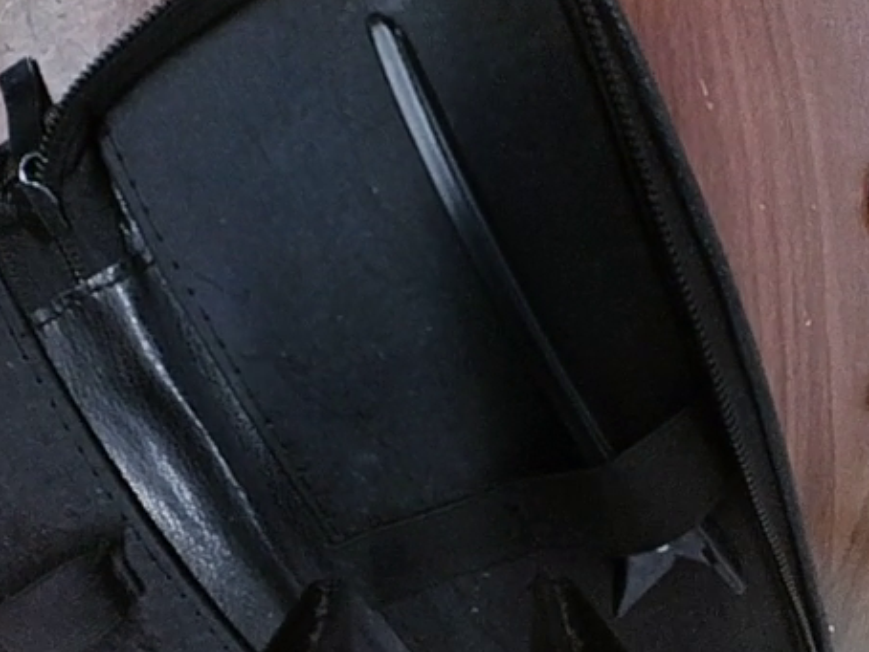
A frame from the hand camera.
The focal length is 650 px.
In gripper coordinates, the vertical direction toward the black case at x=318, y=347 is up.
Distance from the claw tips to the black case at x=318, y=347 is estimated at 52 mm.
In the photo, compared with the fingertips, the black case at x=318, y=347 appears higher.
